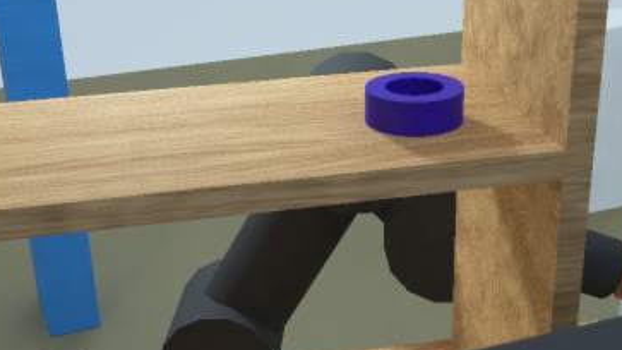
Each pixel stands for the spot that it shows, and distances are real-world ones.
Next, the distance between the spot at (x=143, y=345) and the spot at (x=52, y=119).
distance from the spot at (x=143, y=345) to the spot at (x=52, y=119) is roughly 2.397 m
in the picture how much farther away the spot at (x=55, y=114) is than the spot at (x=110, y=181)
The spot at (x=55, y=114) sits deeper in the scene than the spot at (x=110, y=181), by 0.094 m.
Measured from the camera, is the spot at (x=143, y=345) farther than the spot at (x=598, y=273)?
Yes
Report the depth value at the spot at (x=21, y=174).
Looking through the camera, the spot at (x=21, y=174) is about 0.513 m away.
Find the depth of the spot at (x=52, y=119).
The distance from the camera to the spot at (x=52, y=119) comes out to 0.588 m.
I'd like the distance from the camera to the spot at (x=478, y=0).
The distance from the camera to the spot at (x=478, y=0) is 0.625 m.
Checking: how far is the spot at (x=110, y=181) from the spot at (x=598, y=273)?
distance from the spot at (x=110, y=181) to the spot at (x=598, y=273) is roughly 0.451 m
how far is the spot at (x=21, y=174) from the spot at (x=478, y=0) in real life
From the spot at (x=478, y=0) to the spot at (x=21, y=174) it is 0.285 m.
